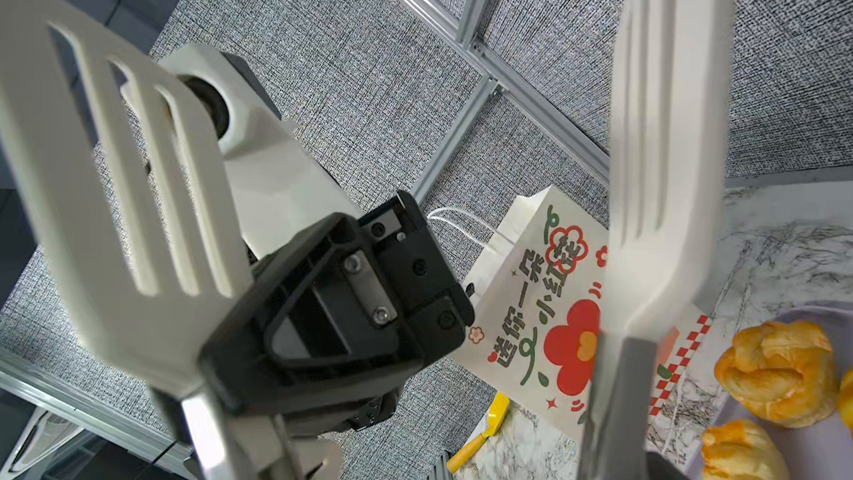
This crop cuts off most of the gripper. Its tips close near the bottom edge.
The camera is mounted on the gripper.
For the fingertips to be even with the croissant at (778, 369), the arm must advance 18.3 centimeters.
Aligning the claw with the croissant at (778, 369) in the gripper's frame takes 27.1 centimeters right and 12.1 centimeters down.
